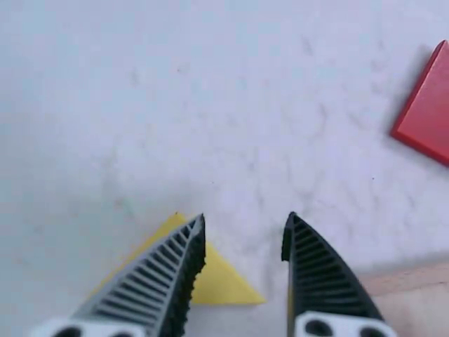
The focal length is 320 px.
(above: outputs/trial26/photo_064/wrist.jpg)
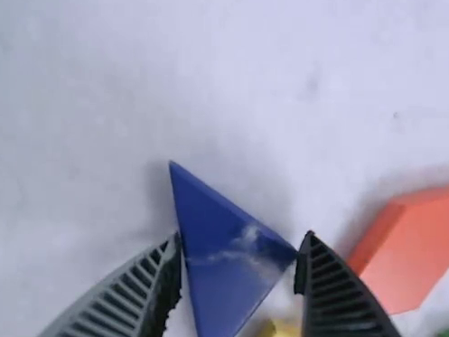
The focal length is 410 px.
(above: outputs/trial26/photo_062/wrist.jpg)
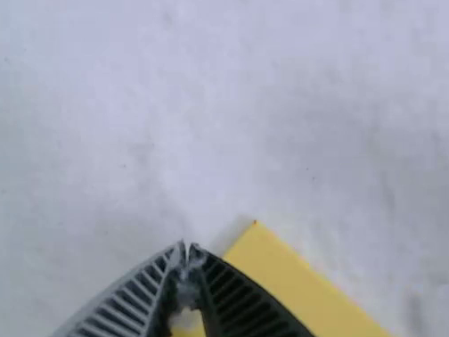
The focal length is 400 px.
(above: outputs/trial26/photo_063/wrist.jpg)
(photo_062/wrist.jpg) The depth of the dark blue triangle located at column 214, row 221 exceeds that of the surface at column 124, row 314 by 2.6 cm.
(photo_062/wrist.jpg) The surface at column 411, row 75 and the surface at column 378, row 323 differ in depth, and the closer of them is the surface at column 378, row 323.
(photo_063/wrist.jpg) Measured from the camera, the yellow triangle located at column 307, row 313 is 13.5 cm away.
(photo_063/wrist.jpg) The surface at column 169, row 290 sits 11.3 cm from the camera.
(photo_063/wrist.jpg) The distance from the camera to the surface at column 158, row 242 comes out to 15.0 cm.
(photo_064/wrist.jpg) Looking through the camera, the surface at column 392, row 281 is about 17.2 cm away.
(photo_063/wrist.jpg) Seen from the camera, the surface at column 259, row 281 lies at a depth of 13.7 cm.
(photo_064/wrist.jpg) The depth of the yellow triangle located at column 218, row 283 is 17.2 cm.
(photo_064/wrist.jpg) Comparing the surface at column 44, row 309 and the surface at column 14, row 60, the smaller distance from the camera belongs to the surface at column 44, row 309.
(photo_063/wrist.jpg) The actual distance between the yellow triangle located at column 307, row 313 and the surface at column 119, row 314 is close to 6.8 cm.
